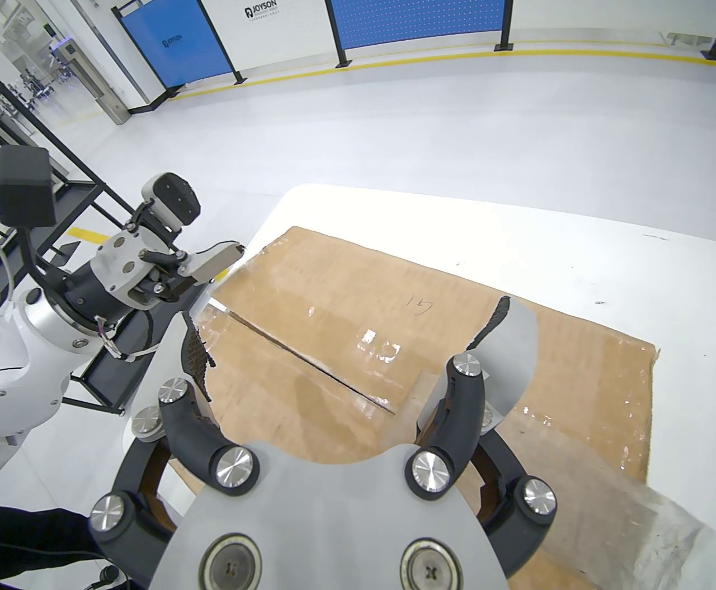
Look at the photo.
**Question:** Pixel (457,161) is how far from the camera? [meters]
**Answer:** 1.44 metres

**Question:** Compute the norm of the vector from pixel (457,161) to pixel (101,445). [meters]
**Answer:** 2.25 metres

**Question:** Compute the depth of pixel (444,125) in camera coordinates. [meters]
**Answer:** 1.63 metres

